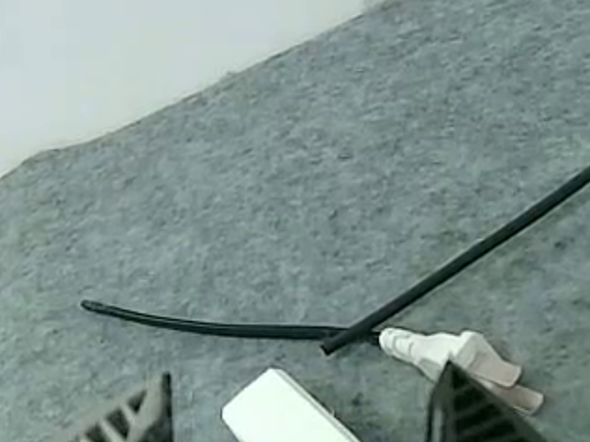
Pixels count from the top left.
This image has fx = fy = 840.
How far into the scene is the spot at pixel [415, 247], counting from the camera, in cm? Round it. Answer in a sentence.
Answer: Looking through the camera, the spot at pixel [415, 247] is about 29 centimeters away.
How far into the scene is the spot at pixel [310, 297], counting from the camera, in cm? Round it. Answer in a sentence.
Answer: Looking through the camera, the spot at pixel [310, 297] is about 29 centimeters away.
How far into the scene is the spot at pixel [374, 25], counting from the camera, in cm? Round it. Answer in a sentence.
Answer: Looking through the camera, the spot at pixel [374, 25] is about 41 centimeters away.
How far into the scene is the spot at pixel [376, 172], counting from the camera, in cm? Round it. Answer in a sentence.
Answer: Looking through the camera, the spot at pixel [376, 172] is about 33 centimeters away.
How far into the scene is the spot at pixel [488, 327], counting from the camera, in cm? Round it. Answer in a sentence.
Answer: Looking through the camera, the spot at pixel [488, 327] is about 25 centimeters away.
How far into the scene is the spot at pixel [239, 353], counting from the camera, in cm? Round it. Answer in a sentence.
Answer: Looking through the camera, the spot at pixel [239, 353] is about 28 centimeters away.
